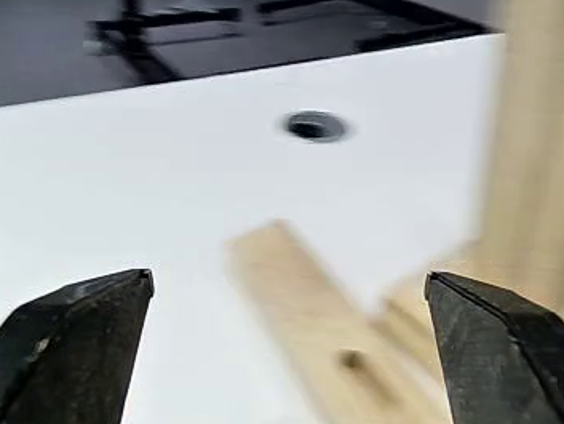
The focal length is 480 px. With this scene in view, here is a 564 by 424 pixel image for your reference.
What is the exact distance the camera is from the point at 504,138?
15.4cm

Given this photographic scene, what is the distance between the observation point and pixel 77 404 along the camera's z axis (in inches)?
2.69

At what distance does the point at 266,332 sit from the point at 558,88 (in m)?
0.159

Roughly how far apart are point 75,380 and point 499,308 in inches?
2.50

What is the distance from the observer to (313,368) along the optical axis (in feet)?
0.636

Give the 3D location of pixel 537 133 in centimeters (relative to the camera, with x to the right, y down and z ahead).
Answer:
(7.8, -2.4, 14.7)

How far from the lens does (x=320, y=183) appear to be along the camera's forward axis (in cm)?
34.1

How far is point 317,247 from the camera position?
285 mm

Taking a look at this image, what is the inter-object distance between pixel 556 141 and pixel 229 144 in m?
0.267

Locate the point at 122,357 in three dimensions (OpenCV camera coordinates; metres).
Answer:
(-0.028, 0.026, 0.084)

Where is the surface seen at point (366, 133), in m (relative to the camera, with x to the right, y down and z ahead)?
(0.071, -0.065, 0.405)

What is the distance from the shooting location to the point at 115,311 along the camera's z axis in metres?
0.083

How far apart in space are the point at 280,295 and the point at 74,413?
0.161 meters

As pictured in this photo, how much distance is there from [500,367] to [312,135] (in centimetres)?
34.1

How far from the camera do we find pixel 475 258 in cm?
18.6

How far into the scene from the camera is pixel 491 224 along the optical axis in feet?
0.571

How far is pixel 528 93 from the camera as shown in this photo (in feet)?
0.468
